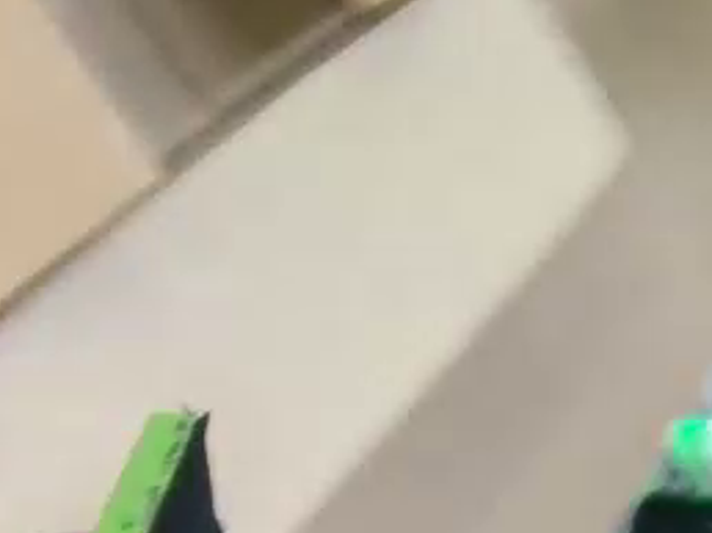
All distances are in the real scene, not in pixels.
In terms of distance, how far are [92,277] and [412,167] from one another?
0.144 meters

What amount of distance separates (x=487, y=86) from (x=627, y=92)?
0.248 m

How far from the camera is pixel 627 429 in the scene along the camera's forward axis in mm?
605

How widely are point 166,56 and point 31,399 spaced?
21.3 centimetres

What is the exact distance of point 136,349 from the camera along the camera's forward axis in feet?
1.094

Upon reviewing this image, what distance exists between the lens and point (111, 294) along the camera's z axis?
13.06 inches

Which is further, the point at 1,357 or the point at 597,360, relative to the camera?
the point at 597,360

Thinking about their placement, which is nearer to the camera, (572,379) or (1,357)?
(1,357)

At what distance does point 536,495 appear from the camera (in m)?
0.560

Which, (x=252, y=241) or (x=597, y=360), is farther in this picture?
(x=597, y=360)

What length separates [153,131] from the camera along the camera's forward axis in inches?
18.06

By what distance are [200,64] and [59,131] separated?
154 mm

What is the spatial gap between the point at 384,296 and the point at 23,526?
0.164m

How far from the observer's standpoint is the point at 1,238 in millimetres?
316

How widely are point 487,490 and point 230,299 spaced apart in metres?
0.246

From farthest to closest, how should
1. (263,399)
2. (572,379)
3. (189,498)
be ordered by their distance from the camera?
(572,379)
(263,399)
(189,498)

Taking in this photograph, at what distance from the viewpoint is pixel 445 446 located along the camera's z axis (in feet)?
1.739

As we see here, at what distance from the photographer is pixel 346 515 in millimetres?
493

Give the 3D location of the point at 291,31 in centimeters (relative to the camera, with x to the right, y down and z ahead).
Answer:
(-3.4, -12.1, 50.8)

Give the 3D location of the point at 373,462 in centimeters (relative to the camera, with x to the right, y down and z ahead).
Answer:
(0.9, 10.0, 50.5)

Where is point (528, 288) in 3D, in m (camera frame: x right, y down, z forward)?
(0.100, 0.013, 0.577)

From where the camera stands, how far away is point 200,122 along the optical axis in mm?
473

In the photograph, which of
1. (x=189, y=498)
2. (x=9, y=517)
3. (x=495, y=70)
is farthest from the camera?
(x=495, y=70)
